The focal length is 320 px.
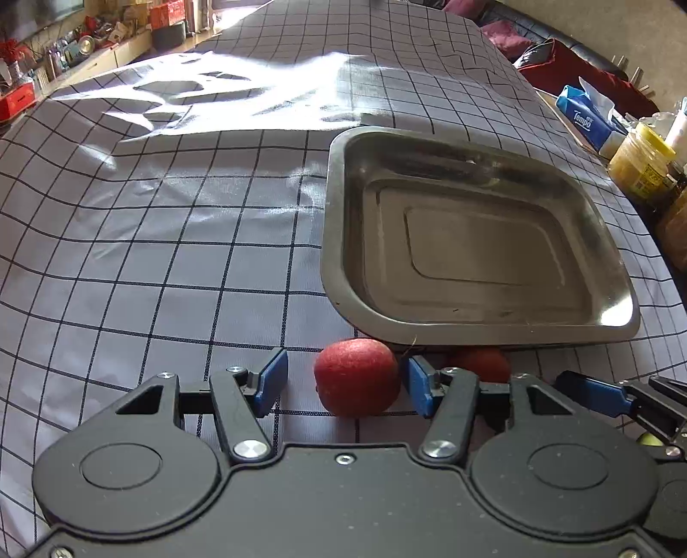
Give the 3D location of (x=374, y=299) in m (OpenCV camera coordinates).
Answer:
(0.017, 0.012, 0.192)

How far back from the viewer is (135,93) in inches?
11.13

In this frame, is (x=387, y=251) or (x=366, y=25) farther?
(x=366, y=25)

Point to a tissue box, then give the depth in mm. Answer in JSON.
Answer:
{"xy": [588, 120], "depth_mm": 379}

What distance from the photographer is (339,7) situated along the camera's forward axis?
18.26 inches

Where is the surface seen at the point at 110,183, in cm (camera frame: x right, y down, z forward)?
(-21.6, -8.8, 22.5)

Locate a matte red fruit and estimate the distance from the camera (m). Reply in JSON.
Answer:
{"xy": [355, 378], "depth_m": 0.133}

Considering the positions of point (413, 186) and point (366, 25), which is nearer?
point (413, 186)

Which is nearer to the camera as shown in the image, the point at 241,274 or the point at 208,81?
the point at 241,274

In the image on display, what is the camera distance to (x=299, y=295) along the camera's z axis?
189 millimetres

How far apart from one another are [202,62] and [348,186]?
0.40 meters

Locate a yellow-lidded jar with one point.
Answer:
(640, 168)

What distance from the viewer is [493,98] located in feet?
1.24

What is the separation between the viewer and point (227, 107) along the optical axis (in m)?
0.30

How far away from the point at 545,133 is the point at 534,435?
0.46 meters

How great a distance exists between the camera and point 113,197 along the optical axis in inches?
8.55

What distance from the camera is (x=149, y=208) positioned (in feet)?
0.70

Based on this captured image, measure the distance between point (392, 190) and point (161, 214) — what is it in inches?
7.14

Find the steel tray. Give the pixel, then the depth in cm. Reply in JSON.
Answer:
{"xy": [335, 241], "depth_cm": 17.3}

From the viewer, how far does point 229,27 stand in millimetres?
439

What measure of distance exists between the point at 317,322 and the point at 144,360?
106mm
